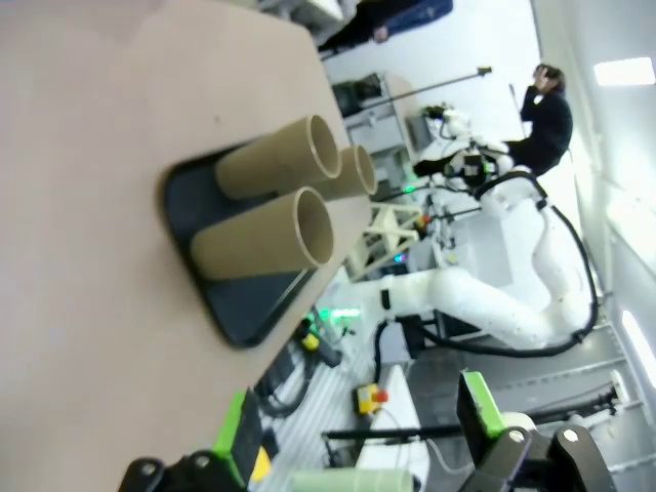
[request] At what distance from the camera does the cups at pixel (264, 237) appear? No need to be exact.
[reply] approximately 37 cm
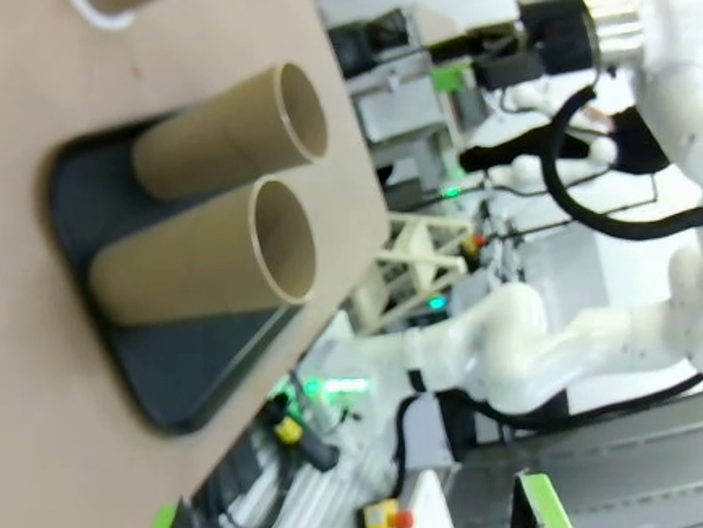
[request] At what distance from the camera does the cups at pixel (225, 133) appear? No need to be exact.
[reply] approximately 44 cm
